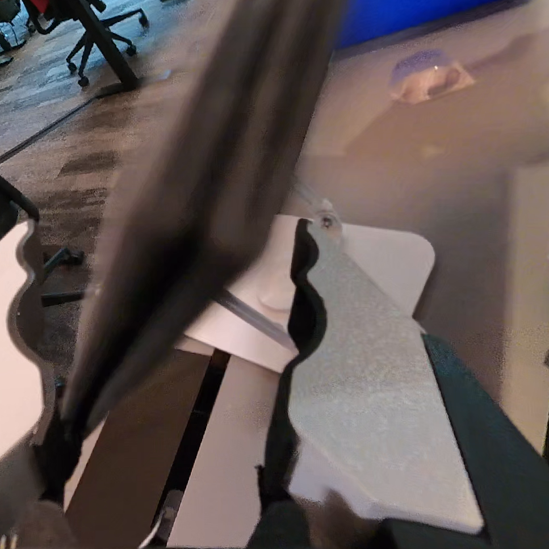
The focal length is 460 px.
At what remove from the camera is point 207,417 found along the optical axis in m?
0.429

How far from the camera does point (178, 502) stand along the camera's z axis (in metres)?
0.392

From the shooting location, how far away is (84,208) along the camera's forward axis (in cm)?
205.8

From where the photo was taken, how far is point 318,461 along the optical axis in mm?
70

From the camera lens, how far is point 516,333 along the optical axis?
38.9 cm

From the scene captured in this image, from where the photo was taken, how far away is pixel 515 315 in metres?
0.397

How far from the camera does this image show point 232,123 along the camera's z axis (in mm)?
72

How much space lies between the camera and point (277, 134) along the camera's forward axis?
7.9 cm

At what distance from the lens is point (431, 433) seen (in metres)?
0.078
